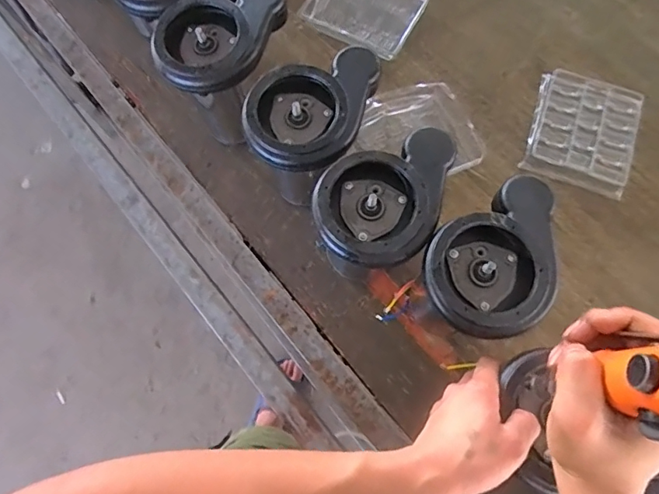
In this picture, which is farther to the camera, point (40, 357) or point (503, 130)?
point (40, 357)

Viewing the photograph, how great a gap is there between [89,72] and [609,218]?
789mm

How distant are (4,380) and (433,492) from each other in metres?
1.539

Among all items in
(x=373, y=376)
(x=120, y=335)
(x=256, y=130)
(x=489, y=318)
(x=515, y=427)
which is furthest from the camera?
(x=120, y=335)

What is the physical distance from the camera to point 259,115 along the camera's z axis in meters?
0.516

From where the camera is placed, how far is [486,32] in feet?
2.516

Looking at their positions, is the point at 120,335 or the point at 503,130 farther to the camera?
the point at 120,335

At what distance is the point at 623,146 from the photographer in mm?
665

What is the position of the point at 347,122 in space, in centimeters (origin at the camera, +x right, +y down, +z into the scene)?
(2.0, -13.4, 50.6)

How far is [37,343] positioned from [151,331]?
13.85 inches

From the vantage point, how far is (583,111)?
26.82 inches

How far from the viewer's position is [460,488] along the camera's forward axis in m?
0.350

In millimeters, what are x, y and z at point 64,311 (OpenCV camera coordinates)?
(-800, 193, 1439)

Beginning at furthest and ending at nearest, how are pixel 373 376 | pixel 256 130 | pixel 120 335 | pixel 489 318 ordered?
pixel 120 335 → pixel 373 376 → pixel 256 130 → pixel 489 318

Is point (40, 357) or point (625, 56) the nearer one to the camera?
point (625, 56)

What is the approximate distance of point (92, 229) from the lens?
59.29 inches

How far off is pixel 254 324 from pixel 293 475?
1083 millimetres

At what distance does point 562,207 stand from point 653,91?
27.4cm

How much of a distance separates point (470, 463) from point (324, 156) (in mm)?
311

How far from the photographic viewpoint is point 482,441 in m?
0.361

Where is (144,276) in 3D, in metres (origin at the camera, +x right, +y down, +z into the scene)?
(-0.553, 0.089, 1.423)

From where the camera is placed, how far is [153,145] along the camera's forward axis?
687 mm

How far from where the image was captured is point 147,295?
142.0cm
